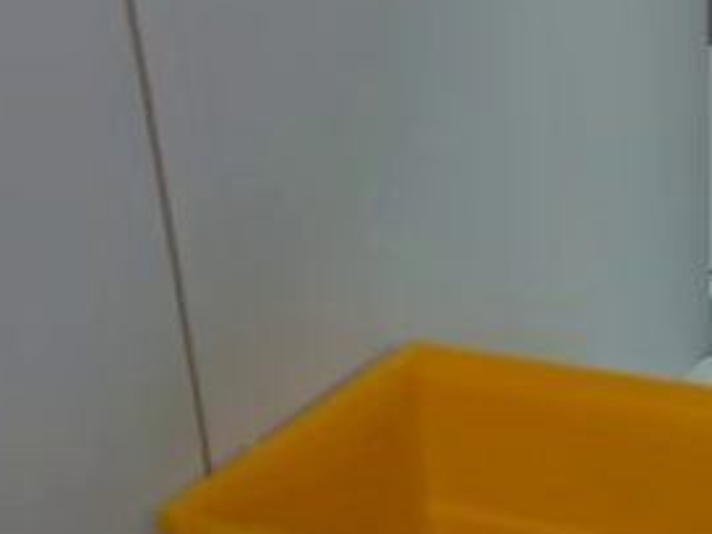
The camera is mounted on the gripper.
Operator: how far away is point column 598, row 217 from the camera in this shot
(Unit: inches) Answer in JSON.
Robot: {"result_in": 28.1}
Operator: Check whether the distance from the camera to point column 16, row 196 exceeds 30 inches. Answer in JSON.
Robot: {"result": false}
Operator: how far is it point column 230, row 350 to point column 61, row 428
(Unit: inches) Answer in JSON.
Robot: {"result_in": 3.0}
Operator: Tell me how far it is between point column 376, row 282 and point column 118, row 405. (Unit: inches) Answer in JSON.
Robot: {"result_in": 5.4}
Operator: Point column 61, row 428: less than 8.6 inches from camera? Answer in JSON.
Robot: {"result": false}
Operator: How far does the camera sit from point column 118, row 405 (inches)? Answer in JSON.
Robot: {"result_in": 18.0}
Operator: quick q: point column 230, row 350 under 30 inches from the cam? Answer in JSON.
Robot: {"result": true}
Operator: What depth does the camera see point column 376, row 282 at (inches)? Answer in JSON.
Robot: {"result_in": 22.2}
